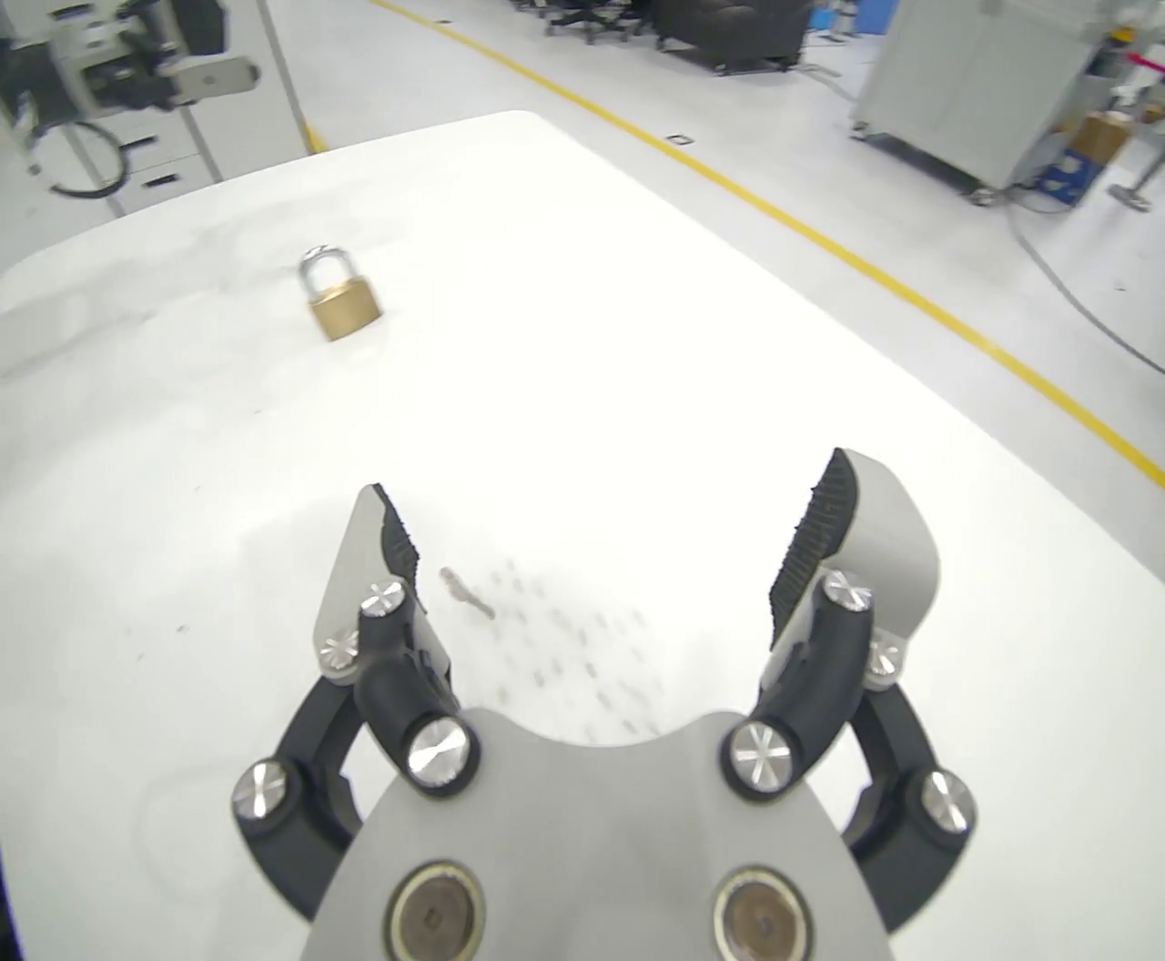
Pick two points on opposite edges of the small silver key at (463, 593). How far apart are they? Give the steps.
True span ≈ 3.7 cm
Edges: (440, 570), (489, 618)
Span in the image = √((489 - 440)² + (618 - 570)²) = 69 px
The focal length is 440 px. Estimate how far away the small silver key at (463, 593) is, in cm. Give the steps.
Depth = focal length × true span / span in the image = 440 × 3.7 / 69 = 23.6 cm
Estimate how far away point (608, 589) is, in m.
0.226
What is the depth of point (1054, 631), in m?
0.225
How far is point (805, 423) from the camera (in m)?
0.298
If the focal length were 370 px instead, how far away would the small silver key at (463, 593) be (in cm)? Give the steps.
Depth = focal length × true span / span in the image = 370 × 3.7 / 69 = 19.8 cm
